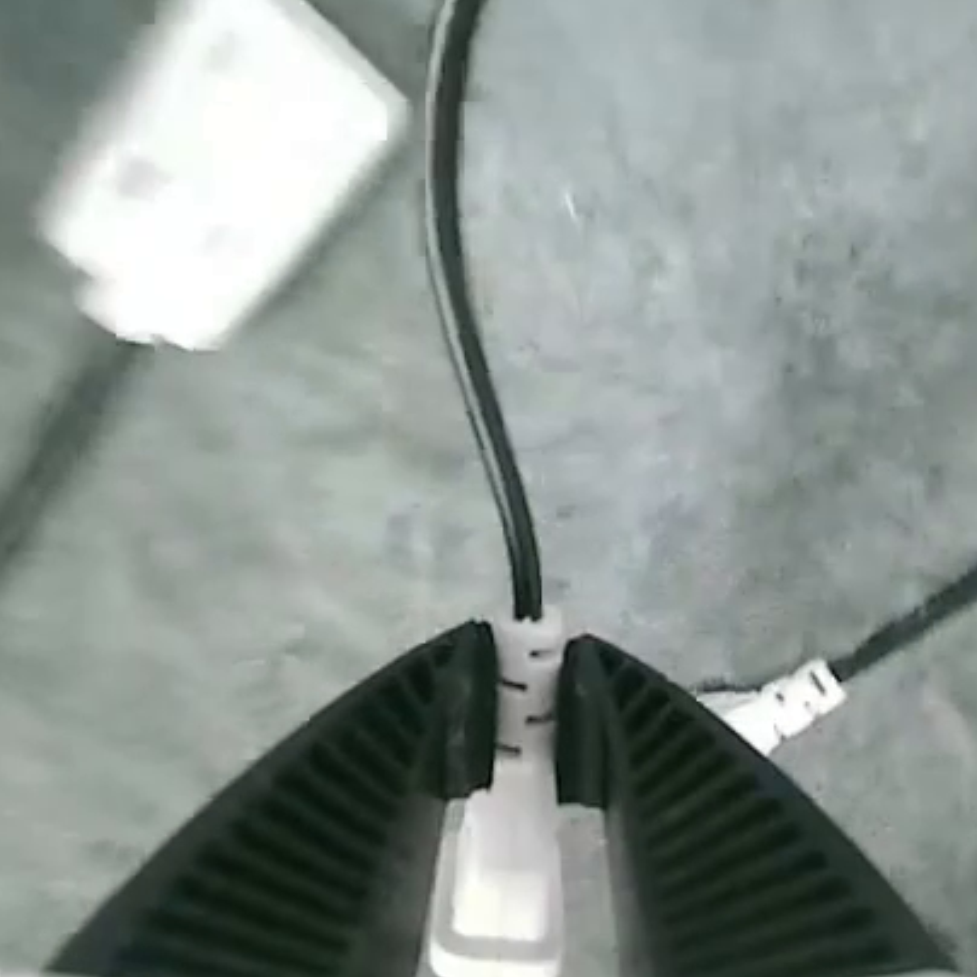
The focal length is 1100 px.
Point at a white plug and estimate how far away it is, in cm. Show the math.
Location: (245, 124)
Opposite edges: (110, 88), (308, 242)
Apparent span = sqrt((308 - 110)^2 + (242 - 88)^2) = 251 px
Physical span: about 4.3 cm
Depth = focal length * physical span / apparent span = 1100 * 4.3 / 251 = 18.8 cm
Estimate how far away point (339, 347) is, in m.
0.202
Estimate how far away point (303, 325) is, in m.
0.201
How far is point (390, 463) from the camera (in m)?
0.210
